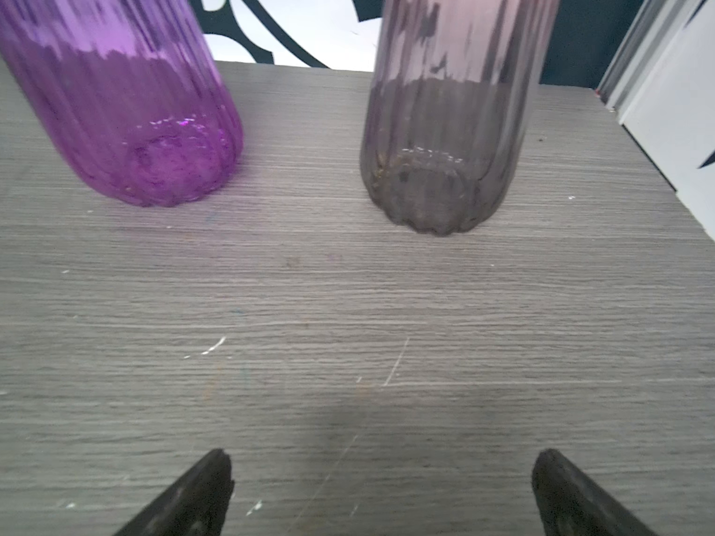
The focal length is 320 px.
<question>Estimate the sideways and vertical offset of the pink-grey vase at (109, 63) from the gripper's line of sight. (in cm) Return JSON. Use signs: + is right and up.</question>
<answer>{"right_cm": -13.1, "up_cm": 10.8}</answer>
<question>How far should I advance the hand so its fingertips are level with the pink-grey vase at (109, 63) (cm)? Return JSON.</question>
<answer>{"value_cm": 11.8}</answer>
